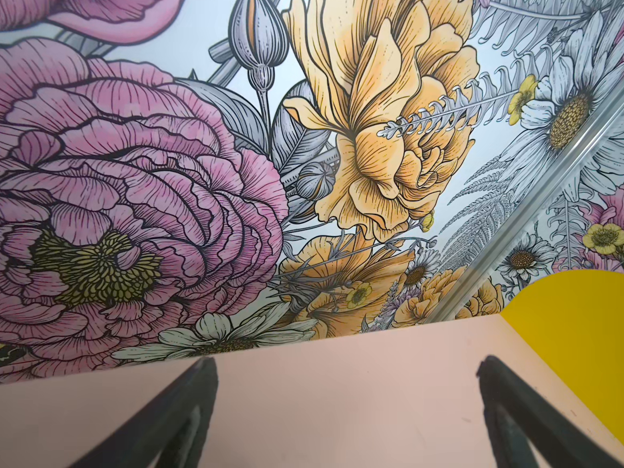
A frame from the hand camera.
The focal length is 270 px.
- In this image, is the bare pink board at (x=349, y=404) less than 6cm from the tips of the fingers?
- no
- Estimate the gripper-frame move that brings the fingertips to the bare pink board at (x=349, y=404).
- right 0.1cm / down 7.2cm / forward 3.4cm
